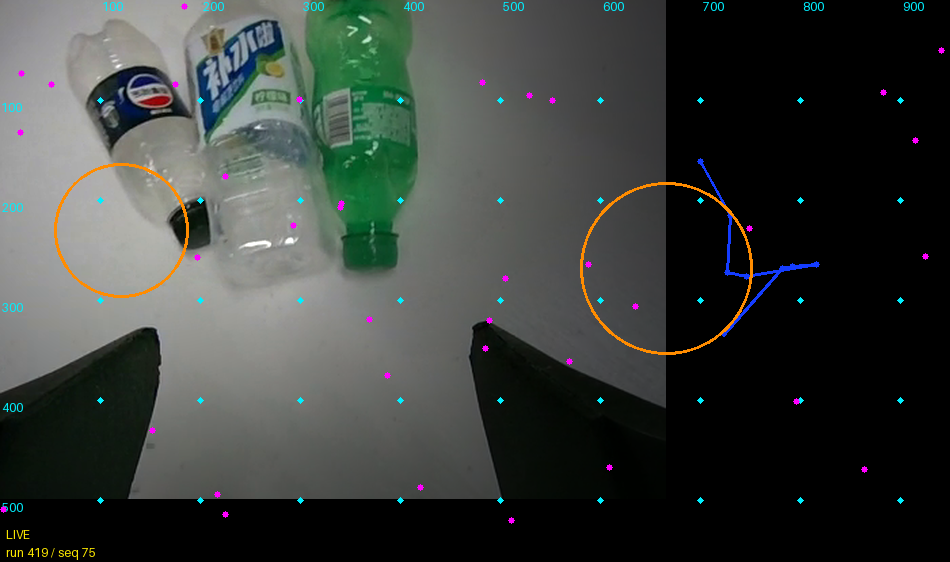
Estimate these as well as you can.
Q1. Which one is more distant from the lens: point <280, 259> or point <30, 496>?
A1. Point <280, 259>.

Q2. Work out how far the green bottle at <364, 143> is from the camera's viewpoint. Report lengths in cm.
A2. ~27.5cm.

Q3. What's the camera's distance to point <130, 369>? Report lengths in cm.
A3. ~12.7cm.

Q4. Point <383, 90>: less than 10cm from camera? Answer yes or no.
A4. No.

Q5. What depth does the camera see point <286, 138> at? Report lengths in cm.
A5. ~28.3cm.

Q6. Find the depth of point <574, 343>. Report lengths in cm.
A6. ~27.2cm.

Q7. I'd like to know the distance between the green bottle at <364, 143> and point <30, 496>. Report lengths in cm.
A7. ~22.2cm.

